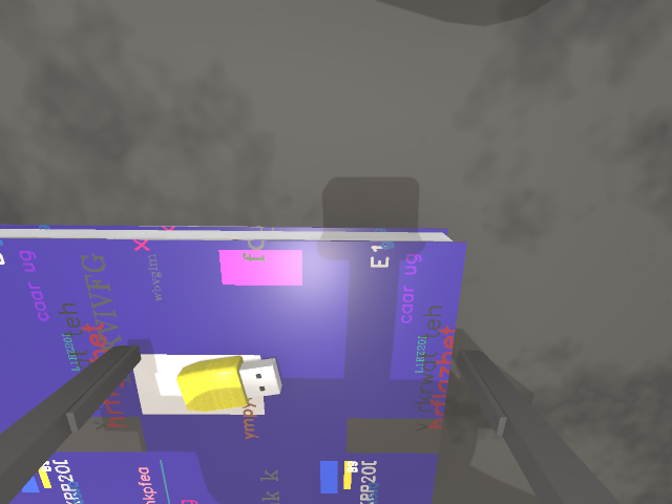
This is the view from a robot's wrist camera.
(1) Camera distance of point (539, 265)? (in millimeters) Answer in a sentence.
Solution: Measured from the camera, point (539, 265) is 128 mm away.
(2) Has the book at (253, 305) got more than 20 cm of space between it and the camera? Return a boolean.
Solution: False
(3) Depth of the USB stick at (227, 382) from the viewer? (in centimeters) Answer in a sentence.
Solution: The camera sees the USB stick at (227, 382) at a depth of 11.2 cm.
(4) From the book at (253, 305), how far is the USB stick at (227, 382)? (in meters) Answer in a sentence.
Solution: The Euclidean distance from the book at (253, 305) to the USB stick at (227, 382) measures 0.028 m.
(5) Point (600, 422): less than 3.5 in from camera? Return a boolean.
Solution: False
